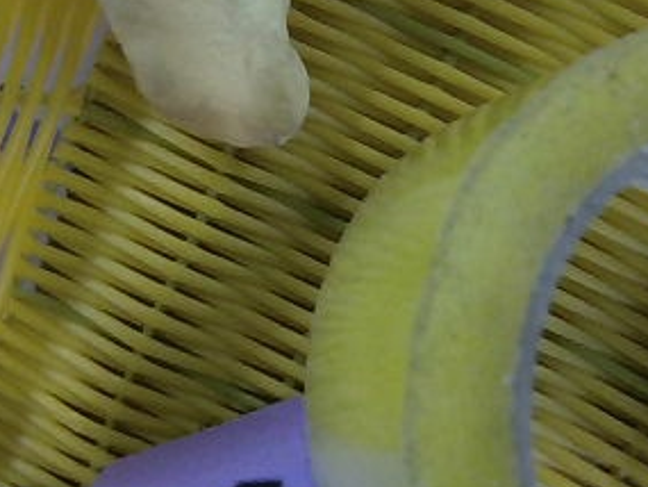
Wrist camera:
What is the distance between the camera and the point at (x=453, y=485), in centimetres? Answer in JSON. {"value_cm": 13.5}
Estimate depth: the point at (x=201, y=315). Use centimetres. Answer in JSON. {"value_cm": 23.9}
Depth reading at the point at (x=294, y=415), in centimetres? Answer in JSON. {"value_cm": 21.3}
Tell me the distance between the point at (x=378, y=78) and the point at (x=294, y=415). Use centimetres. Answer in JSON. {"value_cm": 7.0}
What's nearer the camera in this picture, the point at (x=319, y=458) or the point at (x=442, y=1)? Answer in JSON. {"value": "point at (x=319, y=458)"}
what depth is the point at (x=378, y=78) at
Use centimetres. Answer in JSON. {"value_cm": 21.9}
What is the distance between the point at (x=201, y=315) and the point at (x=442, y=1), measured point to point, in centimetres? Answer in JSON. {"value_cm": 8.7}
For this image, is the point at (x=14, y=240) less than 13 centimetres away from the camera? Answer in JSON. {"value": false}
